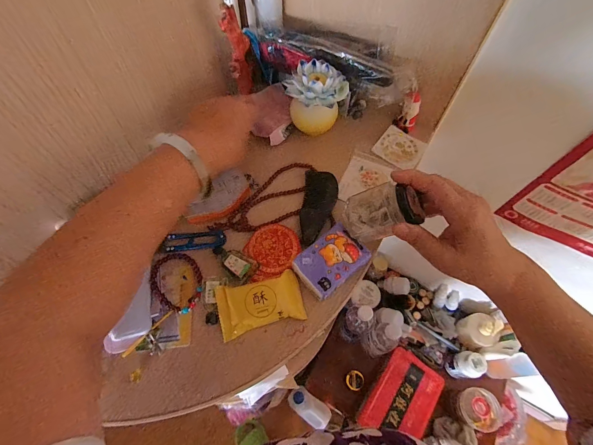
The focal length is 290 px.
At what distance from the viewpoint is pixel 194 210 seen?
0.356 m

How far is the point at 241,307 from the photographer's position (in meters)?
0.296

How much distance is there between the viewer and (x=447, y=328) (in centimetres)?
77.5

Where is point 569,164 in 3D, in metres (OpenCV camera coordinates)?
(0.365, -0.077, 0.390)

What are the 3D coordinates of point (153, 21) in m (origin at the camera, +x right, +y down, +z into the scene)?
(-0.158, -0.221, 0.322)

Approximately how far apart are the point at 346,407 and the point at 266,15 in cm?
81.8

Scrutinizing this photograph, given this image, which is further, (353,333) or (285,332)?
(353,333)

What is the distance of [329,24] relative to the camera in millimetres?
401

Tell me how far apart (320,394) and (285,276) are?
56.9 cm

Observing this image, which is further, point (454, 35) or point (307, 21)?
point (307, 21)

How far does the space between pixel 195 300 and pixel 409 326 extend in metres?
0.621

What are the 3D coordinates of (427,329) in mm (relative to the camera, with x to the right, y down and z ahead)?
(345, 282, 771)

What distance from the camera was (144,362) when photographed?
28.2 centimetres

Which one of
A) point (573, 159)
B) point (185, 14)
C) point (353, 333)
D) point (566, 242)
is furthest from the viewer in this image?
point (353, 333)

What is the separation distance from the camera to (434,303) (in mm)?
815

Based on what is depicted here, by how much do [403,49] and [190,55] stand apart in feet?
0.883

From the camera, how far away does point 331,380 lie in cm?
74.0

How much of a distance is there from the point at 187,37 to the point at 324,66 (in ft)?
0.549

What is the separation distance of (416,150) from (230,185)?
270 millimetres

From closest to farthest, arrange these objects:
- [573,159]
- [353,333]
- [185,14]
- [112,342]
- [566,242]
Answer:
[112,342] < [185,14] < [573,159] < [566,242] < [353,333]

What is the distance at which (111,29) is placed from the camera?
305 millimetres

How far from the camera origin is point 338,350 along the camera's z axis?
0.759 meters
